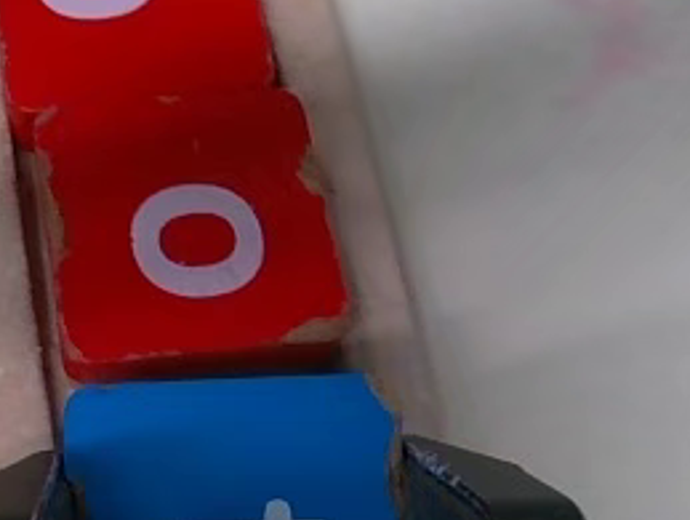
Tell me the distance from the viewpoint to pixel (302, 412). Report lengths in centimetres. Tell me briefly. From the viewpoint of this photo, pixel (302, 412) is 9.9 centimetres away.
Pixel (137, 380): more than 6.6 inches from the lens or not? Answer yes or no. No.
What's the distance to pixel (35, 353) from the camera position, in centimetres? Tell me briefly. From the viewpoint of this photo, pixel (35, 353) is 11.3 centimetres away.
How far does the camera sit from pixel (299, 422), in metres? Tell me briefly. Seen from the camera, pixel (299, 422) lies at a depth of 0.099 metres.
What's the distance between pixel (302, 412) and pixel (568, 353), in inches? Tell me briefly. The actual distance between pixel (302, 412) and pixel (568, 353) is close to 1.8 inches.
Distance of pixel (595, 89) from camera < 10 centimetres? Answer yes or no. No.
